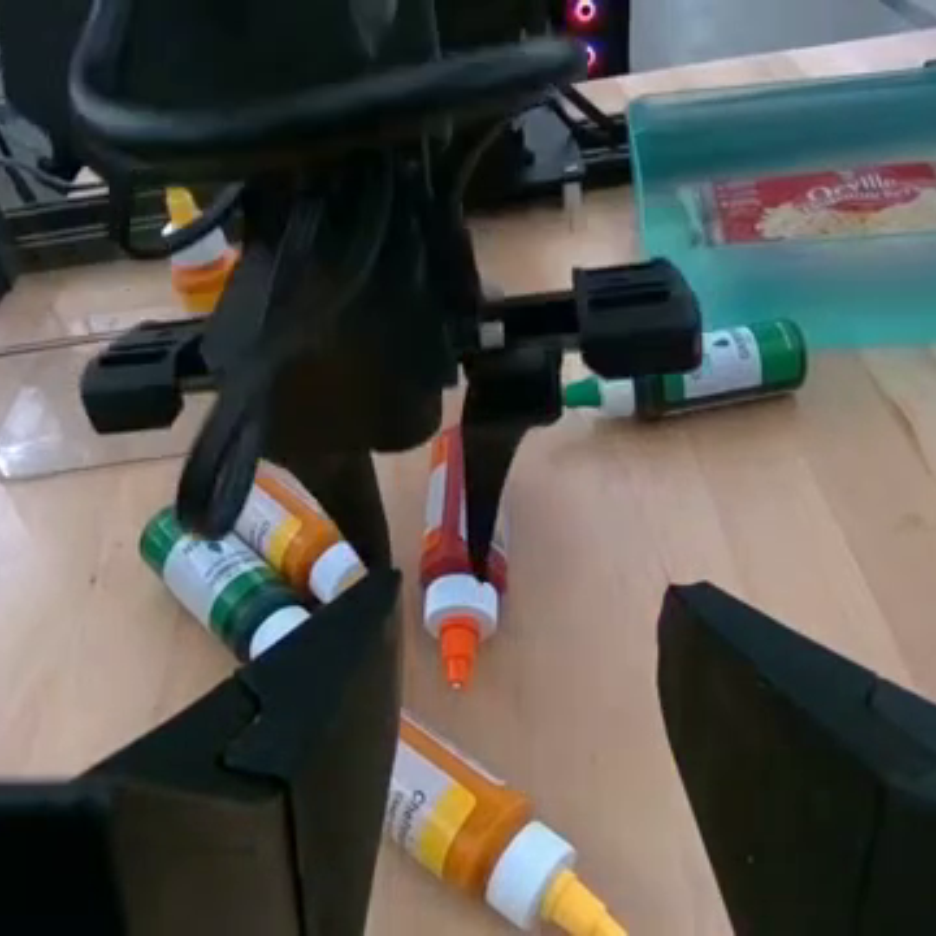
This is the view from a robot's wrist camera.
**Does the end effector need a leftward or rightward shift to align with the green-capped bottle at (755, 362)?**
right

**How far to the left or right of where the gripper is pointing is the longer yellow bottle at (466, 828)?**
left: 0.9 centimeters

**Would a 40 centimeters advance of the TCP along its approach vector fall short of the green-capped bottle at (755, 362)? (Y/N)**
N

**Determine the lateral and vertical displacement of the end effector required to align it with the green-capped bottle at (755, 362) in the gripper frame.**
right: 12.4 centimeters, then down: 3.7 centimeters

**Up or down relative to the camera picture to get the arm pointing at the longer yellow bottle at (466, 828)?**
down

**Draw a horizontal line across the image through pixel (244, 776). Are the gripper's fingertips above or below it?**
above

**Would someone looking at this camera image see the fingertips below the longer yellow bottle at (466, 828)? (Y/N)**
N

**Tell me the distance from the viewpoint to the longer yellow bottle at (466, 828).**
24.9 centimeters

